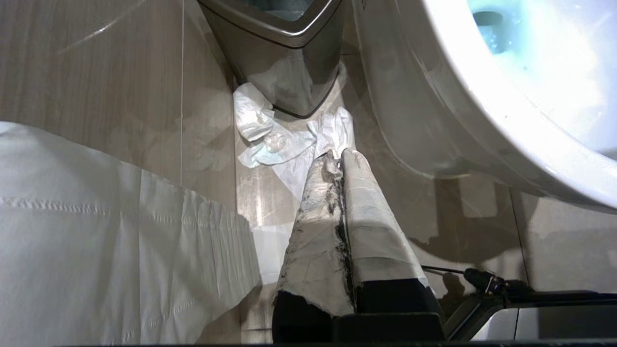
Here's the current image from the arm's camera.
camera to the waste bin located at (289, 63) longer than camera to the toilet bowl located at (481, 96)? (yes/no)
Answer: yes
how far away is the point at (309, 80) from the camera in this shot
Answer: 23.1 inches
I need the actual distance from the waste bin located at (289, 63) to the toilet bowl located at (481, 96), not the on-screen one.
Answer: 12.3 inches
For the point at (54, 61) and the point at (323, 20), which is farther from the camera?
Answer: the point at (323, 20)
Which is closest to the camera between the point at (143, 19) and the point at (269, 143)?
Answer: the point at (143, 19)
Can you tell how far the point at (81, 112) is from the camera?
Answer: 9.7 inches
